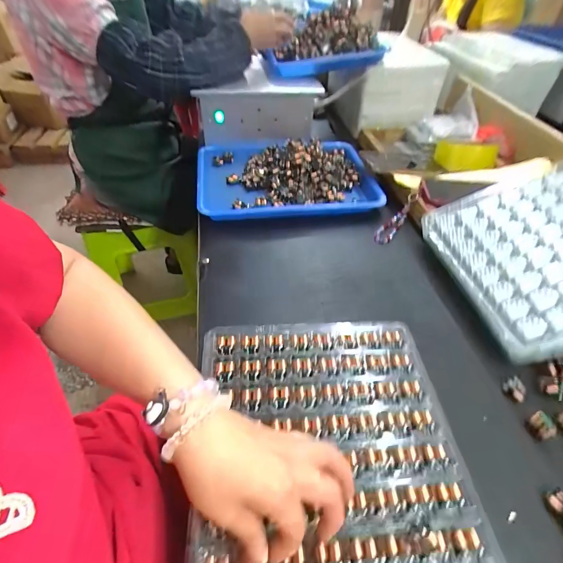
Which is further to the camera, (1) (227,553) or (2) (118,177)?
(2) (118,177)

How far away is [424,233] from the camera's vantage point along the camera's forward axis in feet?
1.757

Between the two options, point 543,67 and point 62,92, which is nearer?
point 62,92

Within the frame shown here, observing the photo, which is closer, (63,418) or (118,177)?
(63,418)

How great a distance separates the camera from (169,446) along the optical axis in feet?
0.717

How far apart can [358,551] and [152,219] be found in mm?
857

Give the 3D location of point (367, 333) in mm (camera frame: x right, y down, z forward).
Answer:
(101, 61, 395)

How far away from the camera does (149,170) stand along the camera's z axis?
85.4 cm

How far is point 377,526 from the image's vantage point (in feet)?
0.883

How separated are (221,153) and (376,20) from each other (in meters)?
0.803

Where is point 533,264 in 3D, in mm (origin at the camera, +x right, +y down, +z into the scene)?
(316, -22, 422)

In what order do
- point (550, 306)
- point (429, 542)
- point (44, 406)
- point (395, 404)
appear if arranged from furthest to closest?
1. point (550, 306)
2. point (395, 404)
3. point (429, 542)
4. point (44, 406)

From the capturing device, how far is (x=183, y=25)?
0.877 m

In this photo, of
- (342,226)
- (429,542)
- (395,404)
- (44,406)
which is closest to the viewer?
(44,406)

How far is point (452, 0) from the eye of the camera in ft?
4.769

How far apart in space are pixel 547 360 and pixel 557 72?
82.4 centimetres

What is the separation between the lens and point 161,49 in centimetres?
58.5

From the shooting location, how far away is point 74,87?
0.707 meters

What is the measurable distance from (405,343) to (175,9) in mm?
1055

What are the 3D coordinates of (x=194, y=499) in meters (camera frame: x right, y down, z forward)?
(-0.055, 0.139, 0.215)

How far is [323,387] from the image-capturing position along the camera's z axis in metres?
0.347

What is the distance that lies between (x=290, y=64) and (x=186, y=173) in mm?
375

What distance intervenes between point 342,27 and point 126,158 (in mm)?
570
